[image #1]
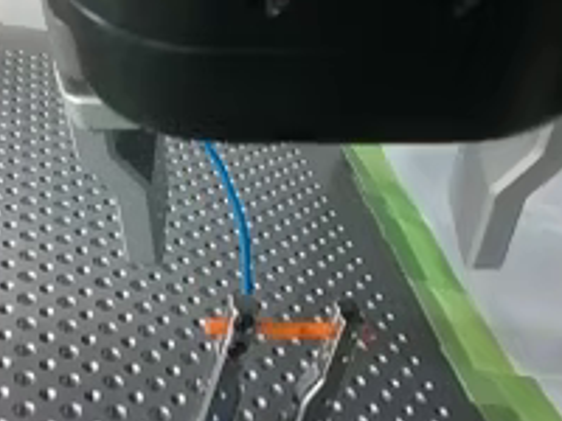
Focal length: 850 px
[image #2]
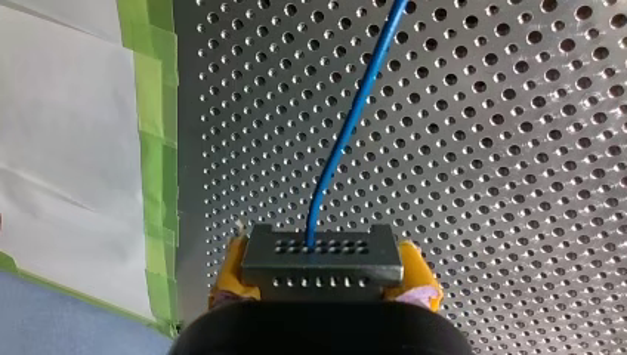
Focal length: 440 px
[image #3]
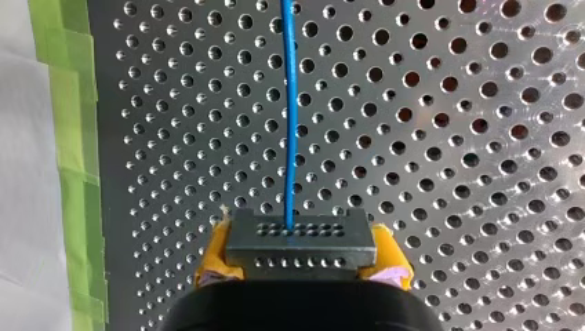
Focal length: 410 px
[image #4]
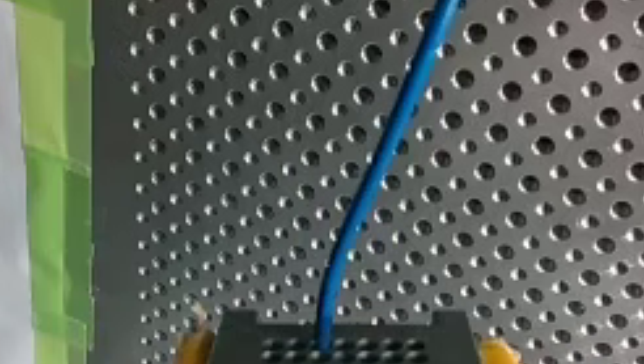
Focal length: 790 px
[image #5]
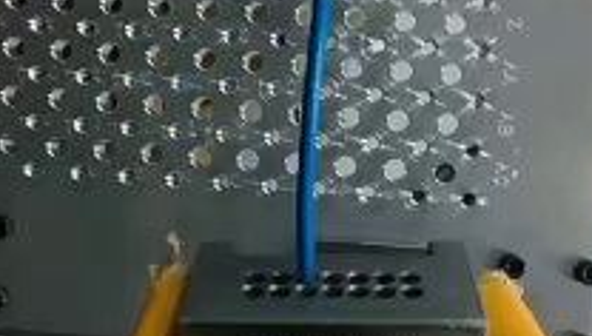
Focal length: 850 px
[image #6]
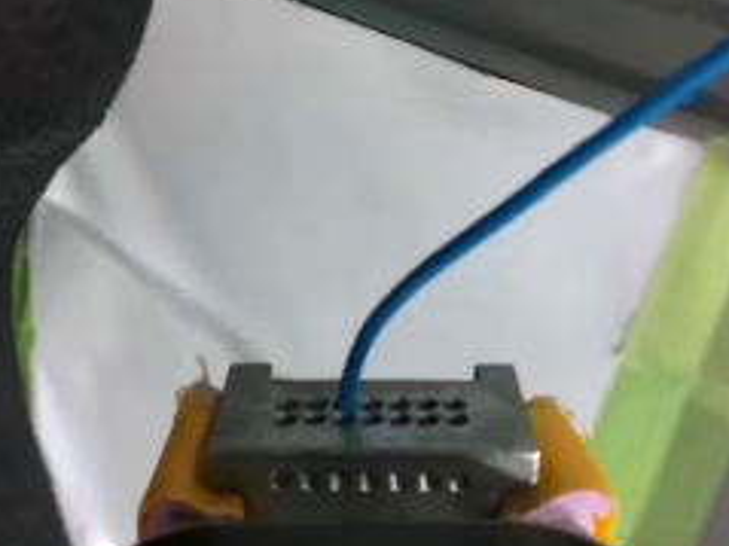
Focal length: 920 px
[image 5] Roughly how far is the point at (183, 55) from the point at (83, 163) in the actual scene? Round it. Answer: 6 cm
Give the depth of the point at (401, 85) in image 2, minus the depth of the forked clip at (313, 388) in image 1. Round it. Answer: 13 cm
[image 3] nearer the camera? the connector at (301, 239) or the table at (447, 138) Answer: the connector
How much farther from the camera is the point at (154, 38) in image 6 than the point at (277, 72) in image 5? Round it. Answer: 13 cm
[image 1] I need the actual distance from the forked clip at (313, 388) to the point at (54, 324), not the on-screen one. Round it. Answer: 25 cm
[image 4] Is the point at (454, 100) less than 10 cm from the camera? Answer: no
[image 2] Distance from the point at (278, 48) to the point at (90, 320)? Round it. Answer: 60 cm
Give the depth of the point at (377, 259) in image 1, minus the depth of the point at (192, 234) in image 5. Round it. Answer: 22 cm
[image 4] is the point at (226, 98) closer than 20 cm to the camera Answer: no
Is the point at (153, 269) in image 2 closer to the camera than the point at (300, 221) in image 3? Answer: no
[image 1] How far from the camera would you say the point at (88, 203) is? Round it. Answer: 53 cm
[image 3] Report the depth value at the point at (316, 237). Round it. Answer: 12 cm
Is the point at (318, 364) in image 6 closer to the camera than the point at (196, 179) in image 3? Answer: no
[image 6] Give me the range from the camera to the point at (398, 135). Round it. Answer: 40 cm
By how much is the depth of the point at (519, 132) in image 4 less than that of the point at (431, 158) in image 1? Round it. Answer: 43 cm
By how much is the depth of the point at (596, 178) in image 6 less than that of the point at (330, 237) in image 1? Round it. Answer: 23 cm
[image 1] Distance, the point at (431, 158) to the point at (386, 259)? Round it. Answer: 22 cm
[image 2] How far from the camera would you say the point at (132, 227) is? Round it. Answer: 53 cm
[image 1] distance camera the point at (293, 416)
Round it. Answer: 21 cm
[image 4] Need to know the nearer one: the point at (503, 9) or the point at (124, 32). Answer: the point at (503, 9)
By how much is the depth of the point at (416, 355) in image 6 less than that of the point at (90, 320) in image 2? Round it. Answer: 29 cm
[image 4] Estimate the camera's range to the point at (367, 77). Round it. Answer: 35 cm
